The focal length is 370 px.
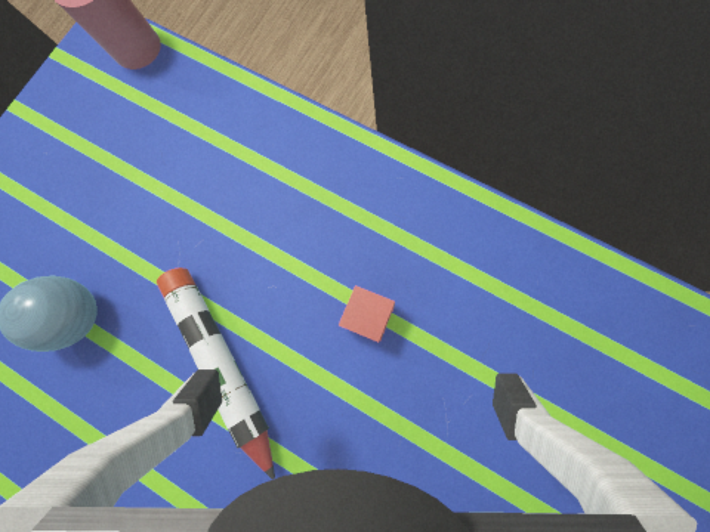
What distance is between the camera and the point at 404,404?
0.648 ft

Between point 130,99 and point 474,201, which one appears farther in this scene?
point 130,99

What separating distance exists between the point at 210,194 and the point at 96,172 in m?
0.077

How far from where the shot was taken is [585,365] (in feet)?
0.626

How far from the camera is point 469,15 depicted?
525 millimetres

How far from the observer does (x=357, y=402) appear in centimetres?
20.0

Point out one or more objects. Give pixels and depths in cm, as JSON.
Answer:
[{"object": "marker", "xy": [218, 356], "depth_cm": 19.8}, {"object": "cube", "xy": [367, 314], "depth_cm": 18.7}, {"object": "cylinder", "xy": [116, 30], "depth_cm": 22.9}, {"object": "ball", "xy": [46, 314], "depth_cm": 19.2}]

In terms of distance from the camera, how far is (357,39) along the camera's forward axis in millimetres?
1332

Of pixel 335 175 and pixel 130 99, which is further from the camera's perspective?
pixel 130 99

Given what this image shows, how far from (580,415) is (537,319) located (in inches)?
2.06

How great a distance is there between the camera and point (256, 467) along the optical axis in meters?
0.200

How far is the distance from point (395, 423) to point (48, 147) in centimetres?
27.7

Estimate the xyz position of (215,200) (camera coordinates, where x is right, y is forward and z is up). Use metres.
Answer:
(-0.084, 0.233, 0.040)

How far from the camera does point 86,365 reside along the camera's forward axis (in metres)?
0.221

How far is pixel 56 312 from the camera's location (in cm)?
19.4

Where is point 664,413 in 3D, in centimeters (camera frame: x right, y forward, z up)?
(15.9, 18.2, -7.5)

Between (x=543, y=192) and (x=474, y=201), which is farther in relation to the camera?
(x=543, y=192)

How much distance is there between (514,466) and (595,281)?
107 millimetres
